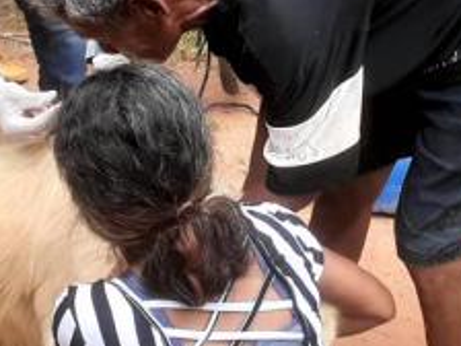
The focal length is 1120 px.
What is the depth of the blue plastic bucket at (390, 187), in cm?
425.4
